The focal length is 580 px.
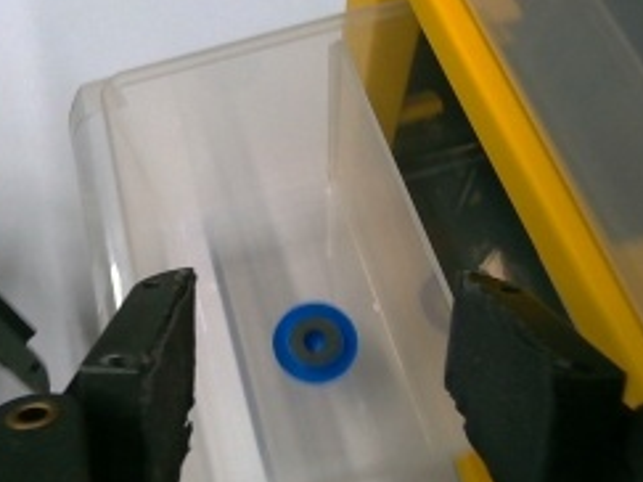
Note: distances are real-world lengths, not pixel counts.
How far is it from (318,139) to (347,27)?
0.058 metres

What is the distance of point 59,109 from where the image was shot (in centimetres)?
27.5

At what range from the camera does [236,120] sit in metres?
0.201

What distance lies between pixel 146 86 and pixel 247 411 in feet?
0.408

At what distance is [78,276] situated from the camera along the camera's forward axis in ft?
0.786

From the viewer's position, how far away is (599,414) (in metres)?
0.070

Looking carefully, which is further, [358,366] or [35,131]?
[35,131]

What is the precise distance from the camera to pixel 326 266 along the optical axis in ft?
0.795

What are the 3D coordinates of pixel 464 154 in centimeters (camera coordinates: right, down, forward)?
(5.8, -3.5, 24.7)

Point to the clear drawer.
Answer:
(236, 218)

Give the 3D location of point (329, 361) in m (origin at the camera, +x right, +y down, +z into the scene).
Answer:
(0.002, 0.042, 0.202)

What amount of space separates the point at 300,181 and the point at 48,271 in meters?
0.117

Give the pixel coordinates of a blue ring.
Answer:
(316,342)

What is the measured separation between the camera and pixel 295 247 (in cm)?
24.5

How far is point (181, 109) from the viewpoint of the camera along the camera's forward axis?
183 millimetres

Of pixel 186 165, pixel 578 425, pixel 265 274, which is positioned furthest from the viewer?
pixel 265 274

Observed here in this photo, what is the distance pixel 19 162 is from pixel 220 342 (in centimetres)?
13.4

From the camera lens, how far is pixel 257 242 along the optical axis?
0.809 ft

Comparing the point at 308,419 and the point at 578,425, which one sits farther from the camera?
the point at 308,419
